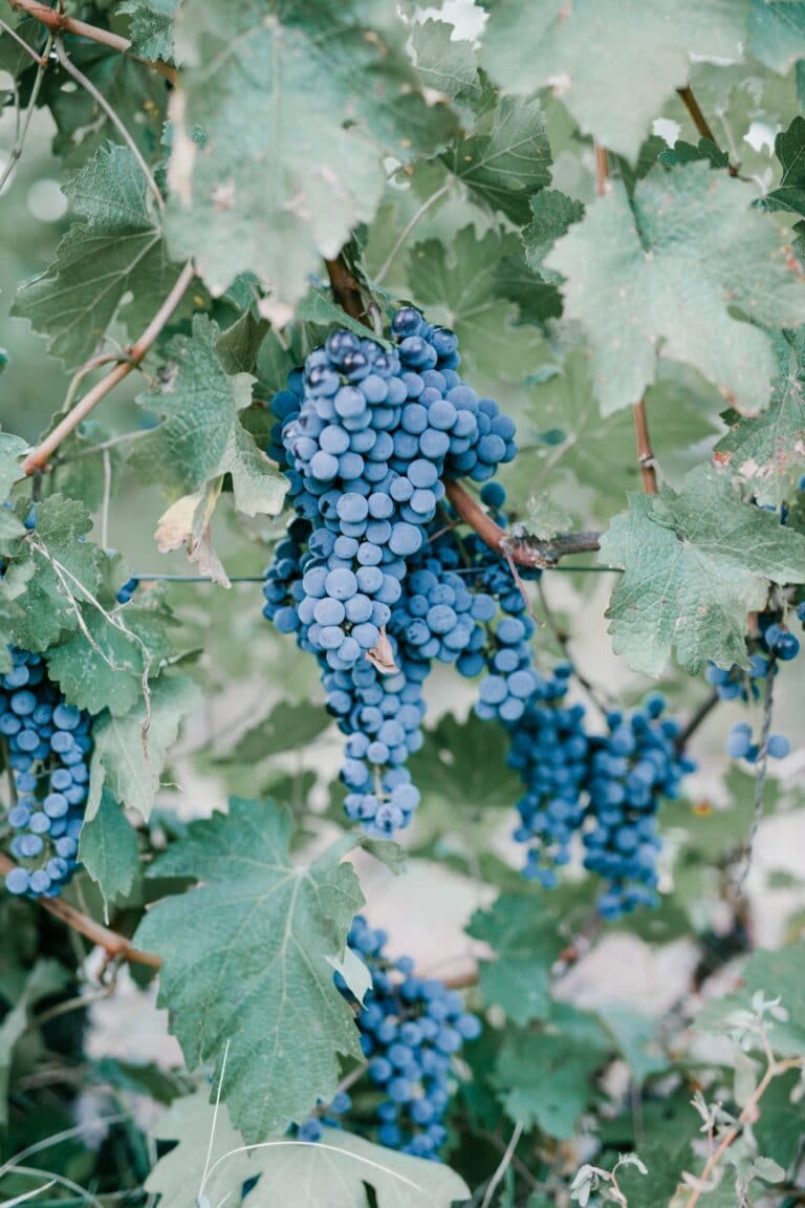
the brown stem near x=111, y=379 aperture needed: 5 millimetres
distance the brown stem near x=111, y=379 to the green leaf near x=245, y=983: 229 millimetres
